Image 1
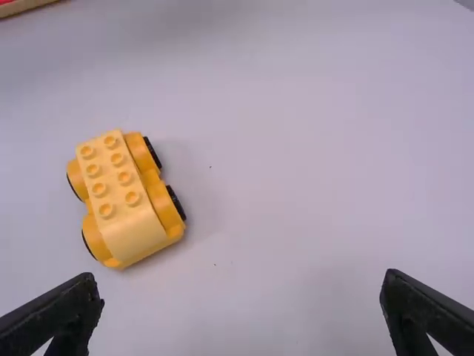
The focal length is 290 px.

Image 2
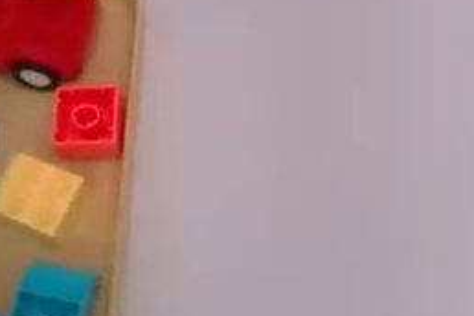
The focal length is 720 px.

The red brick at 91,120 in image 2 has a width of 37 millimeters.
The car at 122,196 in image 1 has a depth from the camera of 173 millimeters.
